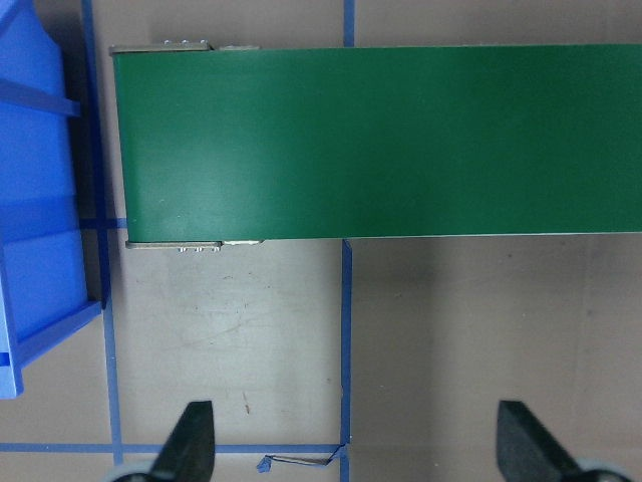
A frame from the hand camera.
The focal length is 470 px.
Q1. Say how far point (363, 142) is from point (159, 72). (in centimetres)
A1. It's about 17.0 centimetres.

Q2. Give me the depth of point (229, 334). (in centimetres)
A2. Somewhere near 47.3 centimetres.

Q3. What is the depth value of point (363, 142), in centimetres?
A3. Its depth is about 37.6 centimetres.

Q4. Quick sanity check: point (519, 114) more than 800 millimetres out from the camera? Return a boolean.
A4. False

